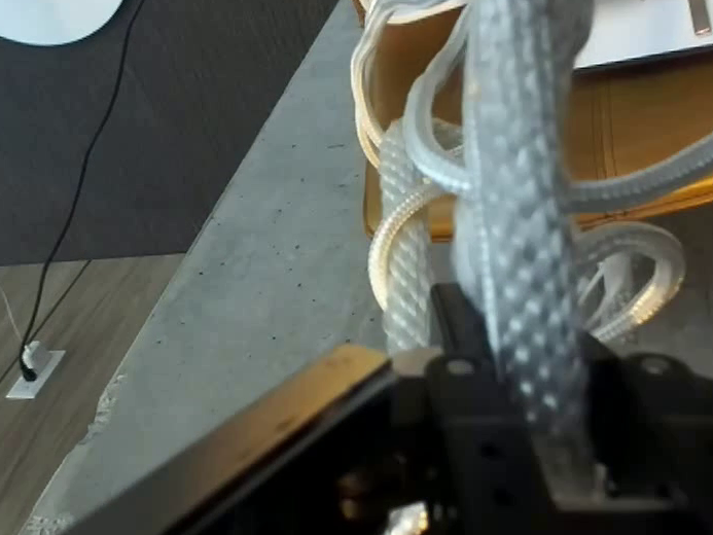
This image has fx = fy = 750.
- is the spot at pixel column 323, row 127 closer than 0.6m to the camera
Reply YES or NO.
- NO
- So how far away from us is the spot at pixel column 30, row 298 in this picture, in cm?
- The camera is 204.2cm from the spot at pixel column 30, row 298.
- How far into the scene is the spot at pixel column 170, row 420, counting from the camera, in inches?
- The camera is 25.9in from the spot at pixel column 170, row 420.
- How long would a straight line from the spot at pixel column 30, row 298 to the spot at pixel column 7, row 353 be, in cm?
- Around 18.5cm.
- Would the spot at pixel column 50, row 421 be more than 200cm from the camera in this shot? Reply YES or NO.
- NO
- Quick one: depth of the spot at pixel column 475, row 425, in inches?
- 4.2in, roughly.
